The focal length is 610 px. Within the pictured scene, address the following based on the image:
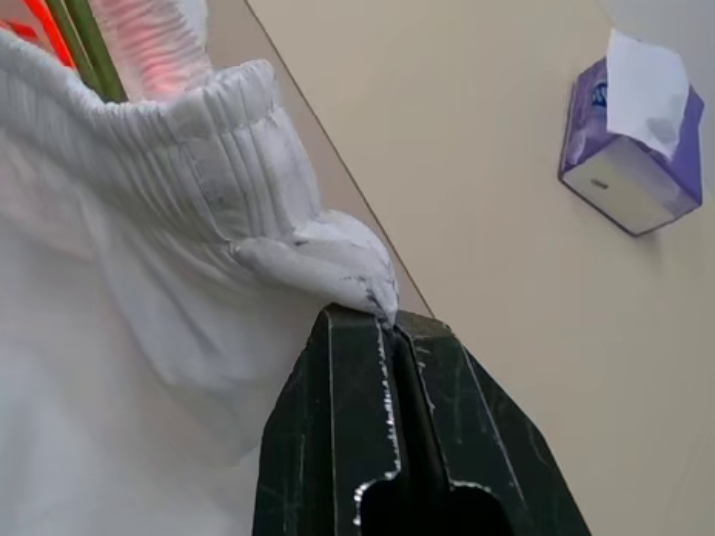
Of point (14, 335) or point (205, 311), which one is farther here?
point (14, 335)

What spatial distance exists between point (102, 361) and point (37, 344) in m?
0.03

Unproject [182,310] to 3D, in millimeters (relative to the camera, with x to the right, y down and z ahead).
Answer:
(-35, 9, 120)

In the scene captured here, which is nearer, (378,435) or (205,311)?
(378,435)

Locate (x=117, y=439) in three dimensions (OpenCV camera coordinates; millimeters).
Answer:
(-68, 49, 168)

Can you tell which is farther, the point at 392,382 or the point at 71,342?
the point at 71,342

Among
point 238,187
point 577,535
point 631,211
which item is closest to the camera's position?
point 577,535

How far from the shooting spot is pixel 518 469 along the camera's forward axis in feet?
0.20

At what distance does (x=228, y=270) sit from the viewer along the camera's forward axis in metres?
0.10

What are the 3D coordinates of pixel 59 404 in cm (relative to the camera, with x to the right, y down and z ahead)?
(-8.9, 4.1, 17.6)

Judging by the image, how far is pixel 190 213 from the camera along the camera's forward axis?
0.300 ft

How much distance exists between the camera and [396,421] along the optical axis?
2.54 inches

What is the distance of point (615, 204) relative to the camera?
1.531 ft

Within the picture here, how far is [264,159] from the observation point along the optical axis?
0.276 feet

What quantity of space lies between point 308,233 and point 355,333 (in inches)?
0.76

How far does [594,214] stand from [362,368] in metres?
0.49

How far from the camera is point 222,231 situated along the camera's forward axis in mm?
91

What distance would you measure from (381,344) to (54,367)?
143 mm

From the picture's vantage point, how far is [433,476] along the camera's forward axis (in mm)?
61

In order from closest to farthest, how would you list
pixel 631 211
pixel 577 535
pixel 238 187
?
pixel 577 535, pixel 238 187, pixel 631 211

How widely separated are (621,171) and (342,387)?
434mm

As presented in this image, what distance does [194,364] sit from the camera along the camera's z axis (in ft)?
0.42
